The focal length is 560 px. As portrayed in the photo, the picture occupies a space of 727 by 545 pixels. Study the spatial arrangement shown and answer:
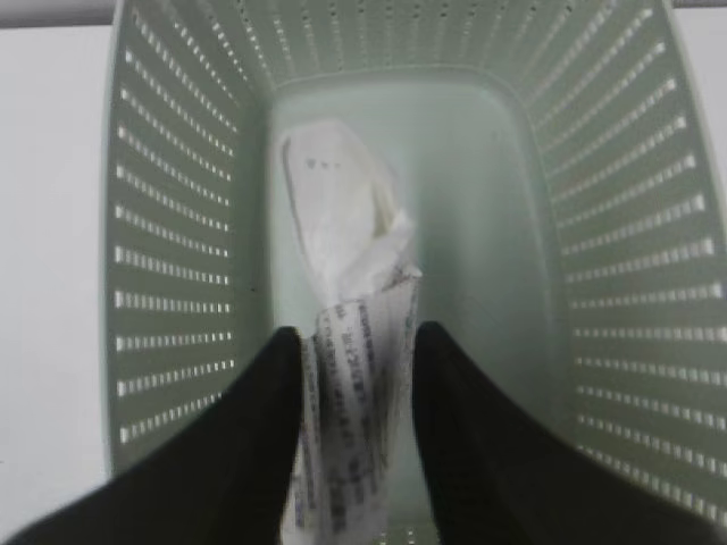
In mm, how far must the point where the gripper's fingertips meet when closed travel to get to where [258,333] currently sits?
102

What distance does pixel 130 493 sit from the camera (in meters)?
0.064

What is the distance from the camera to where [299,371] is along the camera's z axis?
4.28 inches

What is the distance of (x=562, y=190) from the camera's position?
0.717ft

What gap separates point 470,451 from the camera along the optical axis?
0.074 m

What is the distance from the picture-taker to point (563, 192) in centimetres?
21.8

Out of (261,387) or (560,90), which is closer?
(261,387)

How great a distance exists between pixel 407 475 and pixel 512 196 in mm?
115

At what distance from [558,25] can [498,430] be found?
0.579 feet

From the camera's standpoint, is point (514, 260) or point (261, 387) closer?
point (261, 387)

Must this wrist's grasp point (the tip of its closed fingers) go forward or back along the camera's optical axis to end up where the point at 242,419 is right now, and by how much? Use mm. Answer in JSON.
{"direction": "back", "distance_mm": 39}

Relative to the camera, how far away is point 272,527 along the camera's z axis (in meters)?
0.086

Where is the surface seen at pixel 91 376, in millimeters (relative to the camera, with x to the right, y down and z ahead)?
(-102, 46, 209)

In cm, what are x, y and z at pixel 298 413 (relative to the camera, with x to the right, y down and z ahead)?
(-1.3, 3.2, 10.9)

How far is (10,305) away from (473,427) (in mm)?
200

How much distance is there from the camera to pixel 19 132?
0.224m

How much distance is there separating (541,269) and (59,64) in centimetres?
21.1

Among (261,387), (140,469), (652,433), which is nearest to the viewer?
(140,469)

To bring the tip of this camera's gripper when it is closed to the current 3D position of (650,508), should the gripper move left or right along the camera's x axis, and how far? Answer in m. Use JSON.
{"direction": "right", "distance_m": 0.032}

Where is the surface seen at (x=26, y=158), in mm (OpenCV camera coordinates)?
(-134, -37, 222)

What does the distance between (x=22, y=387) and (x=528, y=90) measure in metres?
0.227

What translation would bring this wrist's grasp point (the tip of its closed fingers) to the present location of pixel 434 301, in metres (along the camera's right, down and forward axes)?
(0.028, -0.006, 0.097)

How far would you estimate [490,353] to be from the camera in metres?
0.215

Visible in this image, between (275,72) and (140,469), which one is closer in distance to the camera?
(140,469)

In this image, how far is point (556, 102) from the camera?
0.719ft

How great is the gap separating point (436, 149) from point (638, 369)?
0.362ft

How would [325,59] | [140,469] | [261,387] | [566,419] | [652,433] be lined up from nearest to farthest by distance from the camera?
1. [140,469]
2. [261,387]
3. [652,433]
4. [566,419]
5. [325,59]
